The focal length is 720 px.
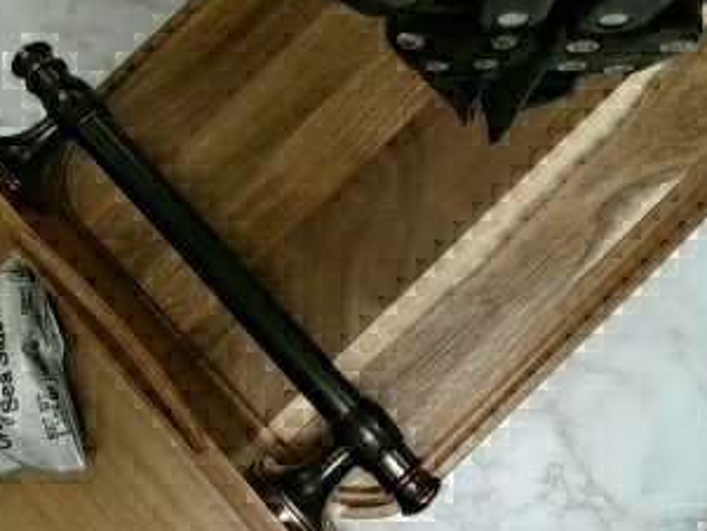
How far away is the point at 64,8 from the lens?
0.463 m

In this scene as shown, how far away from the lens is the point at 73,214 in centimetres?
43.5

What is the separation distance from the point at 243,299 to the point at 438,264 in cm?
12.8

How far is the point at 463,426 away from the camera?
41.8cm

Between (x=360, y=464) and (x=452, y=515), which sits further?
(x=452, y=515)

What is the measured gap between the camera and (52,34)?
460mm

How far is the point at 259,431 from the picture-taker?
0.419 meters

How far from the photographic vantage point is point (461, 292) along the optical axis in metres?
0.429

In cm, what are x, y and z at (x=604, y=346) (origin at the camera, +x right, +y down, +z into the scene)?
(14.8, 4.8, 43.1)

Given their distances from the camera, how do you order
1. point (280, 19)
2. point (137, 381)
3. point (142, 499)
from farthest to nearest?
point (280, 19), point (142, 499), point (137, 381)

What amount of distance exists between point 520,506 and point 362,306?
144 mm

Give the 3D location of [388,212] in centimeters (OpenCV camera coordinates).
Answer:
(2.1, -3.2, 43.6)

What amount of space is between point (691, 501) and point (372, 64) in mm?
316

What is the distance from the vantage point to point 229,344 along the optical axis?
0.427 metres

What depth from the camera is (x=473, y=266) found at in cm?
43.1

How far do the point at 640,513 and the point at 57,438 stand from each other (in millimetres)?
320

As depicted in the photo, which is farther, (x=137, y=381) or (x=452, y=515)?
(x=452, y=515)

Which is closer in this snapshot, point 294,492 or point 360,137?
point 294,492

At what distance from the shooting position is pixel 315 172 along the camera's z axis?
1.447 feet

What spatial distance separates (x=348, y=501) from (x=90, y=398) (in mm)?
156

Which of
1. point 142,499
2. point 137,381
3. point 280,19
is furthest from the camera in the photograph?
point 280,19

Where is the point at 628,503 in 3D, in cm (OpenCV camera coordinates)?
(15.5, 13.5, 41.7)

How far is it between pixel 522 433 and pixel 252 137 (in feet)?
0.787
